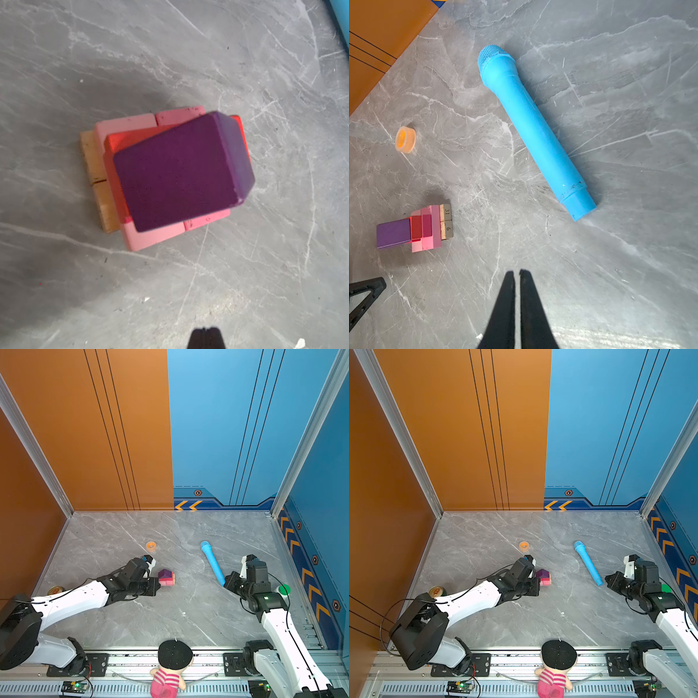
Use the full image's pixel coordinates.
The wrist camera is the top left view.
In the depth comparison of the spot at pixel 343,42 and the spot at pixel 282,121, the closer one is the spot at pixel 282,121.
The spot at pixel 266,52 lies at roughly 21.4 centimeters from the camera.
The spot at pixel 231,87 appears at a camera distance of 19.8 centimeters.
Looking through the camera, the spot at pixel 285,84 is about 21.7 centimeters away.
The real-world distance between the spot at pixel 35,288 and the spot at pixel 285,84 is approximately 21.5 centimeters.
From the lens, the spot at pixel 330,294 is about 20.8 centimeters away.
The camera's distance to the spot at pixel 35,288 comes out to 14.2 centimeters.
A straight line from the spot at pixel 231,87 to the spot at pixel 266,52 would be 4.8 centimeters long.
